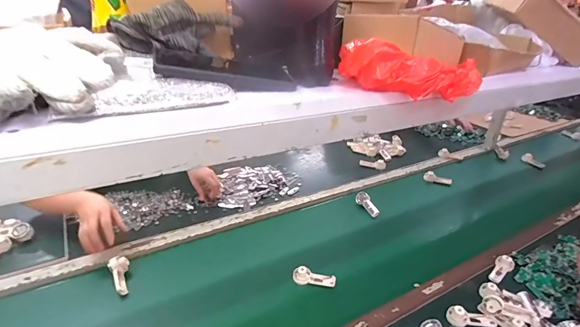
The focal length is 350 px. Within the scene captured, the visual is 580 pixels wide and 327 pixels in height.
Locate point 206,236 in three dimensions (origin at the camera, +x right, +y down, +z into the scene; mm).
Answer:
(-210, 186, 899)

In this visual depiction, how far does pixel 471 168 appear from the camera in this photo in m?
1.30

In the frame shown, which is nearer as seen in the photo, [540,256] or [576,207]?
[540,256]

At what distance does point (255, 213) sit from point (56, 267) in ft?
1.50

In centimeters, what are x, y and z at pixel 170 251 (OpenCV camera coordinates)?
(-28.3, 20.9, 84.8)

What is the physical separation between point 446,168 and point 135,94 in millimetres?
1181

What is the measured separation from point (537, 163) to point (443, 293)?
0.89m

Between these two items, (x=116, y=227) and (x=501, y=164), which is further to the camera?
(x=501, y=164)

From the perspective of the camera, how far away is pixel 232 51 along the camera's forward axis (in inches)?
22.78

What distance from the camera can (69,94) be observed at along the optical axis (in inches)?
12.42

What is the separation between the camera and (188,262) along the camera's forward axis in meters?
0.84

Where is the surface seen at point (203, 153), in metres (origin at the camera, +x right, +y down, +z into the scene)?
(-0.093, -0.010, 0.389)

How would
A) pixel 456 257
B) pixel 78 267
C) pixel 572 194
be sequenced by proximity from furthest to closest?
pixel 572 194, pixel 456 257, pixel 78 267

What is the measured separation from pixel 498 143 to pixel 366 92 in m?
1.27

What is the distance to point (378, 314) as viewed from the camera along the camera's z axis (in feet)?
2.23

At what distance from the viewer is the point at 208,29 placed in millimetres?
522

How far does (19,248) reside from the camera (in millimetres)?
817

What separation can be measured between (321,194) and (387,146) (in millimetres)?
418

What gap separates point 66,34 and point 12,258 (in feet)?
2.15

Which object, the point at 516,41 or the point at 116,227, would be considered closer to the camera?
the point at 516,41

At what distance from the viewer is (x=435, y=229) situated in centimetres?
108.3

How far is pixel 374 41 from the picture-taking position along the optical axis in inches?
17.33

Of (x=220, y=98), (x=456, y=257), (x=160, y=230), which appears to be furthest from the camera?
(x=456, y=257)
